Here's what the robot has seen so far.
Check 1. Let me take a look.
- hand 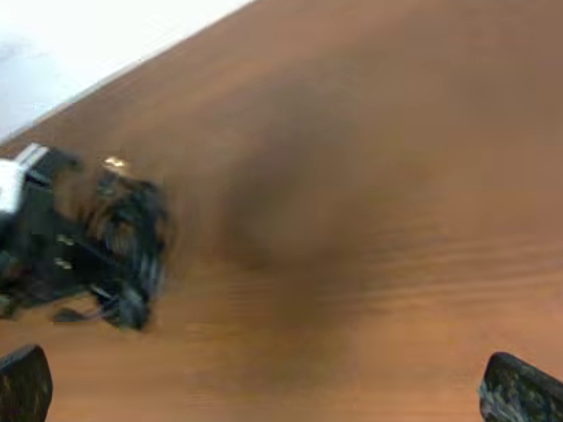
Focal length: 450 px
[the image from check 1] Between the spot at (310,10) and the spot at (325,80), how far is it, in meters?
0.111 m

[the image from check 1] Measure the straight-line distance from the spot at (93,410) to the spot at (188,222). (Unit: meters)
0.211 m

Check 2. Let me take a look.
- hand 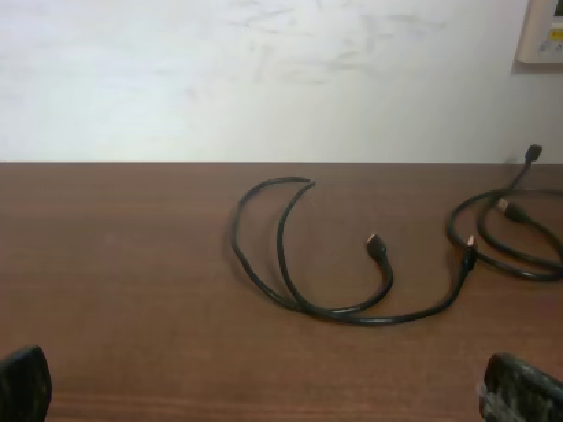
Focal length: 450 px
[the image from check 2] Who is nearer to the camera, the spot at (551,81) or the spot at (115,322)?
the spot at (115,322)

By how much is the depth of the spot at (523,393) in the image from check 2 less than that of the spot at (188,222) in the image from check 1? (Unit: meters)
0.390 m

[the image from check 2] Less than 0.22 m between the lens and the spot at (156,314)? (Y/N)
N

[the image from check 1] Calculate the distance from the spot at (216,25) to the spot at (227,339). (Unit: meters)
0.425 m

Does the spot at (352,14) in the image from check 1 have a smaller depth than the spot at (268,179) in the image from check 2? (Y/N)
Y

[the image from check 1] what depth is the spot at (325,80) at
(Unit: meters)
0.446 m

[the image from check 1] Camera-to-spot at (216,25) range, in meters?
0.601 m

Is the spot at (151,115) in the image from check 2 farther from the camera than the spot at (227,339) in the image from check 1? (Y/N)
Y

